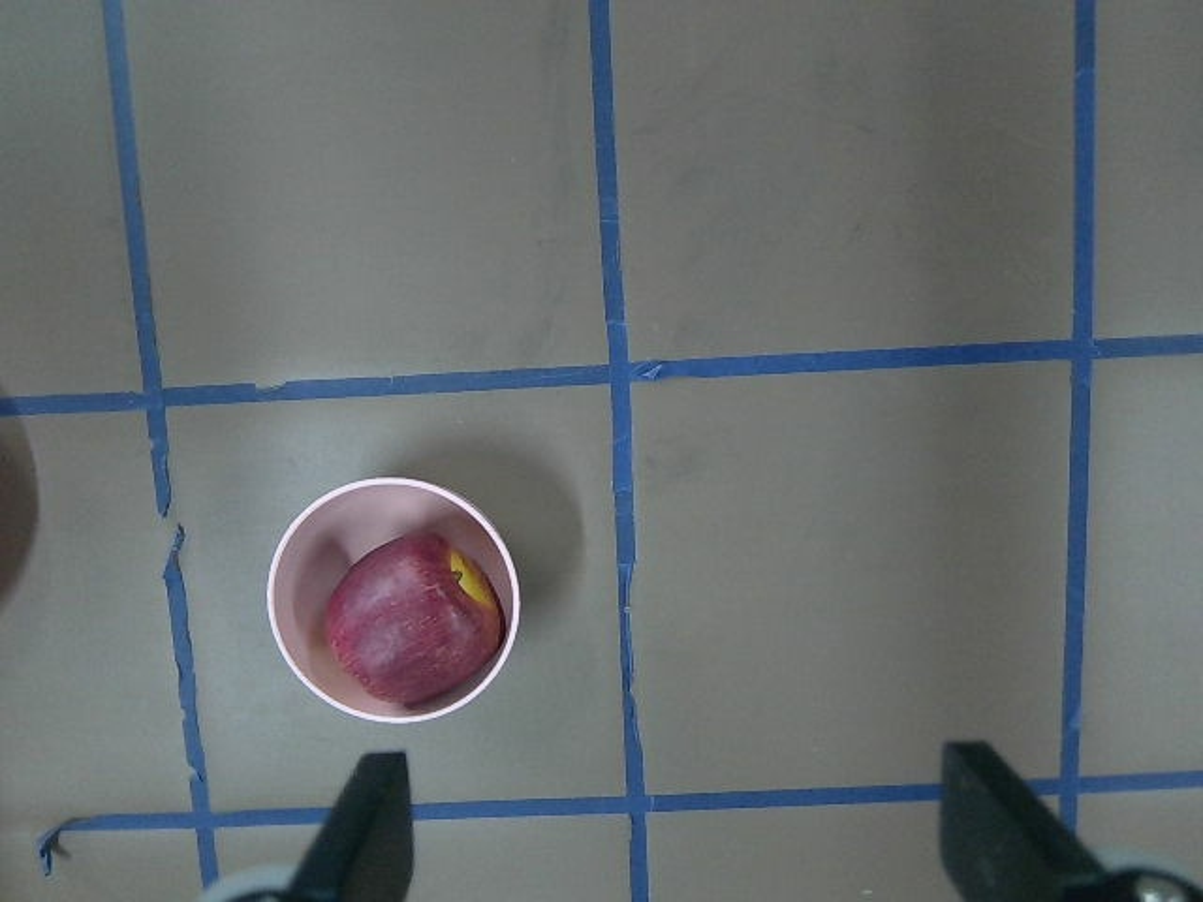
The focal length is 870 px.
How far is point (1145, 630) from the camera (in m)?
0.466
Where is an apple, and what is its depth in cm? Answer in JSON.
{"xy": [416, 621], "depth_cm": 40.0}
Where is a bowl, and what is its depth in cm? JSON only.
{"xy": [361, 515], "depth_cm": 45.1}
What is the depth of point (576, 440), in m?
0.457
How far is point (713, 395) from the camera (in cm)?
45.2
